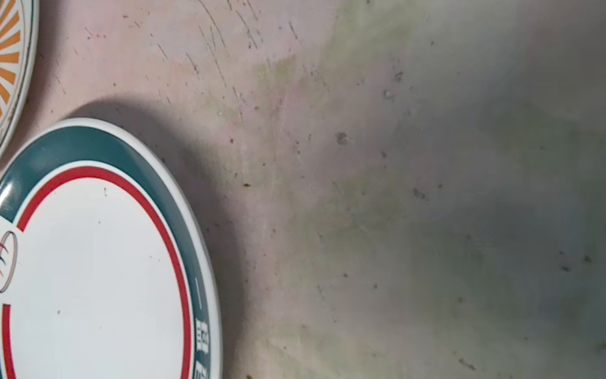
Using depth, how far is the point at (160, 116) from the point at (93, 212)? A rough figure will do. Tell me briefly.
The distance of the point at (160, 116) from the point at (93, 212) is about 6 centimeters.
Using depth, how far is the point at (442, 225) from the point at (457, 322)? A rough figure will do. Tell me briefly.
The distance of the point at (442, 225) from the point at (457, 322) is about 3 centimeters.
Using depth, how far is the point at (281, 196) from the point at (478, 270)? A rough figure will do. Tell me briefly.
The distance of the point at (281, 196) from the point at (478, 270) is about 7 centimeters.
